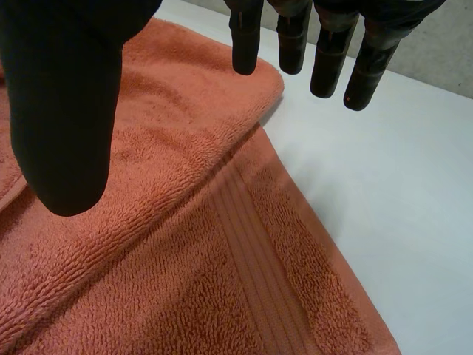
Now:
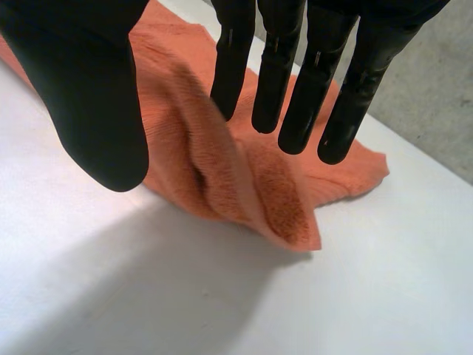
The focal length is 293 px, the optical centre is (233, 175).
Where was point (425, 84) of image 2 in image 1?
[456, 33]
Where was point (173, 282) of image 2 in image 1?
[340, 229]
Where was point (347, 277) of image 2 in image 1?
[453, 208]
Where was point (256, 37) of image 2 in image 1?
hidden
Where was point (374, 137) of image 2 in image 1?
[419, 95]
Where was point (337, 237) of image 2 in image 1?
[431, 181]
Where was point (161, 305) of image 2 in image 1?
[342, 244]
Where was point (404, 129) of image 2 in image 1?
[443, 80]
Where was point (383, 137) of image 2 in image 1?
[427, 93]
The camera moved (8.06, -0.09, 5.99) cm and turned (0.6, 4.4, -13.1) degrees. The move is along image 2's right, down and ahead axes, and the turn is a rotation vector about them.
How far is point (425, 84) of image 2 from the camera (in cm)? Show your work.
Match in image 1: (456, 33)
Lens distortion: small
With the camera's turn undone = (456, 33) rotated by (-0.6, -4.4, 13.1) degrees = (446, 93)
Disparity in x = 446 - 425 = 21 px
Pixels from centre = 446 - 233 = 213 px
Depth = (focal length · move right - pixels from centre · move ahead) / disparity = (293 · 8.06 - 213 · 5.99) / 21 = (2361.58 - 1275.87) / 21 = 1085.71 / 21 = 51.7 cm
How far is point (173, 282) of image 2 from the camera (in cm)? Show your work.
Match in image 1: (340, 229)
Lens distortion: small
With the camera's turn undone = (340, 229) rotated by (-0.6, -4.4, 13.1) degrees = (301, 251)
Disparity in x = 301 - 173 = 128 px
Pixels from centre = 301 - 233 = 68 px
Depth = (focal length · move right - pixels from centre · move ahead) / disparity = (293 · 8.06 - 68 · 5.99) / 128 = (2361.58 - 407.32) / 128 = 1954.26 / 128 = 15.3 cm
